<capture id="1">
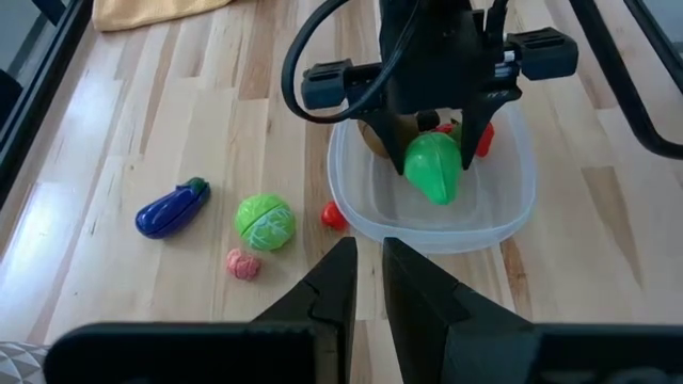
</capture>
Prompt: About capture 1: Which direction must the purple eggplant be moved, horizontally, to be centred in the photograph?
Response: right

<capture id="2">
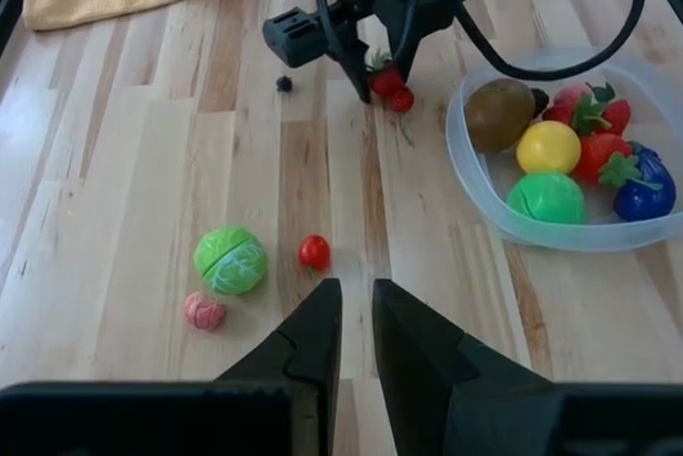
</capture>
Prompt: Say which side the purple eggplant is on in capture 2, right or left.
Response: right

